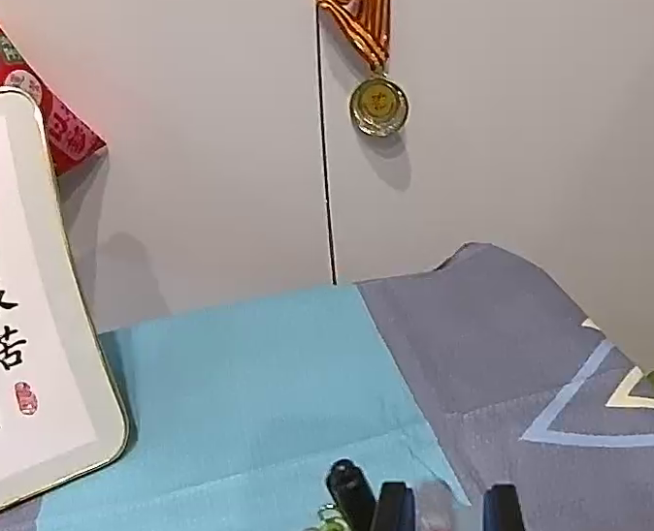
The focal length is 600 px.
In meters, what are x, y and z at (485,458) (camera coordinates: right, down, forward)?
(0.089, 0.110, 0.316)

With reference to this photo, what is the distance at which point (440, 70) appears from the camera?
595 millimetres

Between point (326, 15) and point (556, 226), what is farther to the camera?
point (556, 226)

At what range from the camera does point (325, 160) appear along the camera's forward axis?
2.067 ft

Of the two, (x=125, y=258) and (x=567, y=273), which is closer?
(x=125, y=258)

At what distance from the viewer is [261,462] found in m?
0.334

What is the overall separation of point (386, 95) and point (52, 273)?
377mm

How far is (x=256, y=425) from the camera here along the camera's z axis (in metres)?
0.361

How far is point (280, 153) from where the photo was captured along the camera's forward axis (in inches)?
24.42

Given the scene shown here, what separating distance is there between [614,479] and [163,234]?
0.513 m

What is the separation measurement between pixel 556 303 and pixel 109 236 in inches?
18.41

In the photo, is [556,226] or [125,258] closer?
[125,258]

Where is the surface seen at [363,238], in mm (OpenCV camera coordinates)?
(41, -30, 679)

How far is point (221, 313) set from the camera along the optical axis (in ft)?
1.583

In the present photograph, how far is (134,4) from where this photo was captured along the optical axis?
52.3 centimetres

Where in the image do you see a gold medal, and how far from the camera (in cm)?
[377, 104], 59.0 cm

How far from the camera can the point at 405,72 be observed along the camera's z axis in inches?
23.35

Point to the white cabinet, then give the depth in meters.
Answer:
(529,107), 0.625 meters

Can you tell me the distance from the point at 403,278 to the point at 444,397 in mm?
153
